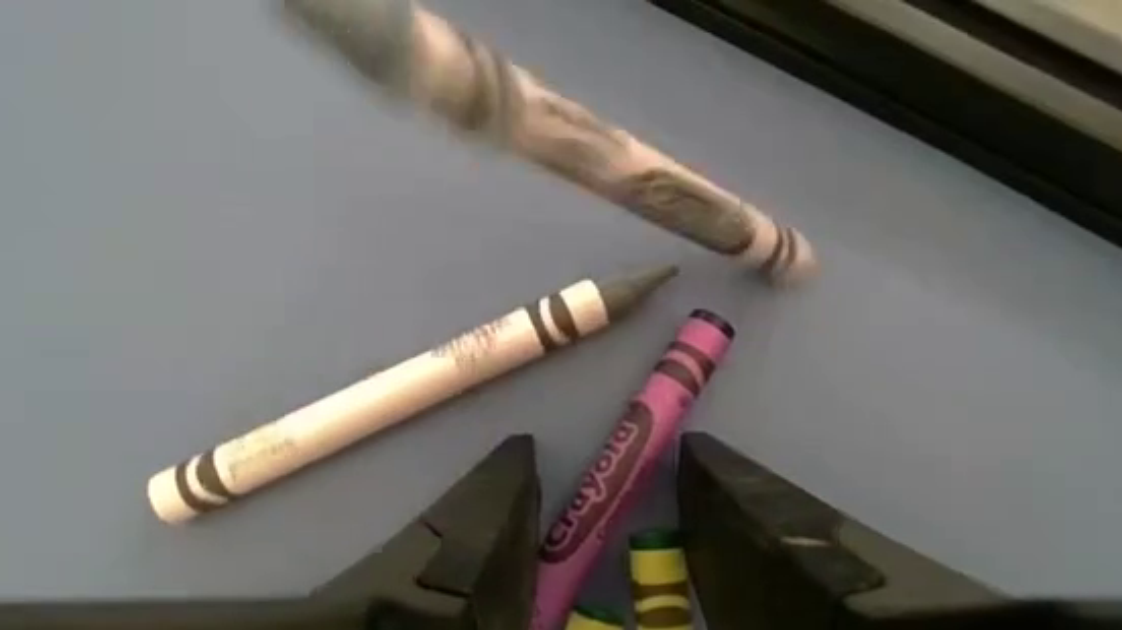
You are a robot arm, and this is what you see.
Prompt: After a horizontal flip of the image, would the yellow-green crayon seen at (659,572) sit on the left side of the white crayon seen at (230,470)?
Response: Yes.

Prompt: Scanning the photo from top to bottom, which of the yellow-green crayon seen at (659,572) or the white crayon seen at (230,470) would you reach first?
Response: The white crayon.

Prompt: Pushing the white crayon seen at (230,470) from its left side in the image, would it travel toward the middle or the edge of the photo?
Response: The middle.

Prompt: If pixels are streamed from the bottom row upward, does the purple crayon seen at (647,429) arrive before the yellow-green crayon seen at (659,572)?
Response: No.

